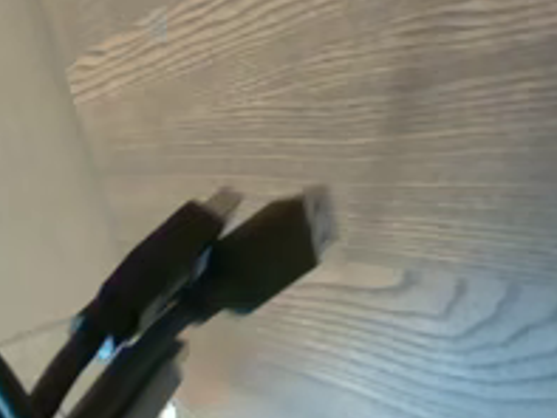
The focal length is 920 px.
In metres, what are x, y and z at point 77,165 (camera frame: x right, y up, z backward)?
(-0.189, 0.042, -0.850)

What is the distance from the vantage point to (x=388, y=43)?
1.333ft

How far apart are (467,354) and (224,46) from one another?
21.9cm

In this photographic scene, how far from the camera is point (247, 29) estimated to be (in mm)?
505

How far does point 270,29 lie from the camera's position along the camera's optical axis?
0.484 m

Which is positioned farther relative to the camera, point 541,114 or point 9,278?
point 9,278

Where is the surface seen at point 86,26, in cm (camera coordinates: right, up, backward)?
(-15.5, 14.7, -73.1)

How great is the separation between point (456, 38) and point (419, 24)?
2.0 centimetres

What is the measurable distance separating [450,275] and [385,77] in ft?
0.296

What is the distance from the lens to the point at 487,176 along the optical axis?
1.253 feet

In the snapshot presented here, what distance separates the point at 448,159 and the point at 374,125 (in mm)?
47

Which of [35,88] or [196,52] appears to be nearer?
[196,52]

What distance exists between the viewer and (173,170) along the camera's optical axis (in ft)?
2.200

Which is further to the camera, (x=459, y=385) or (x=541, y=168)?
(x=459, y=385)

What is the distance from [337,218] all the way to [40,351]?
444mm

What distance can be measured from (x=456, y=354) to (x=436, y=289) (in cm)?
3.1

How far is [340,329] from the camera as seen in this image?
52.8 cm

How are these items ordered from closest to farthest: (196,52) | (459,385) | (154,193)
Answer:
(459,385), (196,52), (154,193)

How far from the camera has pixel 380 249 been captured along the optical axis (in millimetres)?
466

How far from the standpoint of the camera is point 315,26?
448mm

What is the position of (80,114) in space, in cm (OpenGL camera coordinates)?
(-18.1, 8.7, -82.7)

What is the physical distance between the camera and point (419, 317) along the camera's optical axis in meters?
0.453

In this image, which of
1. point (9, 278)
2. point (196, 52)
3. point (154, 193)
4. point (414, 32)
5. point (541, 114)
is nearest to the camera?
point (541, 114)
